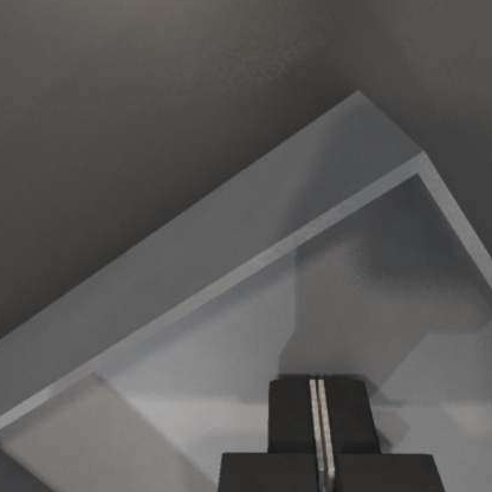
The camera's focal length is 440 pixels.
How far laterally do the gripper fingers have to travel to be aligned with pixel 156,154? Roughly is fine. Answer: 0.05 m left.
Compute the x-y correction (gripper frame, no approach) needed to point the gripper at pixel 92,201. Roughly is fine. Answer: 0.06 m left; 0.06 m up.
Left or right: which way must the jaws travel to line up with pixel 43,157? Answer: Left.
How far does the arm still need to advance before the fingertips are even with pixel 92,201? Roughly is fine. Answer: 0.01 m.
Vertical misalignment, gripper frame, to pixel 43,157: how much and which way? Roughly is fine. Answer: 0.08 m up.
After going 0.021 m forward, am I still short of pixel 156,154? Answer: No.
